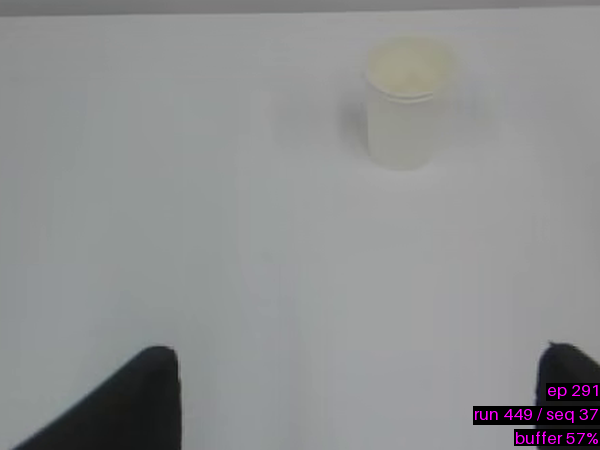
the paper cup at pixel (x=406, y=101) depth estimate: 46.1 cm
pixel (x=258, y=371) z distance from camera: 42.1 cm
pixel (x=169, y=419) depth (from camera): 10.9 cm
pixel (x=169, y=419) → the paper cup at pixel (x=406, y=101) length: 38.3 cm
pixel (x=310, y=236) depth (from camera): 48.7 cm
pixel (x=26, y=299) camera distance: 46.1 cm
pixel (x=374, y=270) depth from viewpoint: 46.6 cm
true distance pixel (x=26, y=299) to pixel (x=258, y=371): 16.6 cm
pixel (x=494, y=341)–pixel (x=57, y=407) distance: 27.4 cm
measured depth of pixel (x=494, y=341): 42.7 cm
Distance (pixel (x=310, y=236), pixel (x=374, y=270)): 5.4 cm
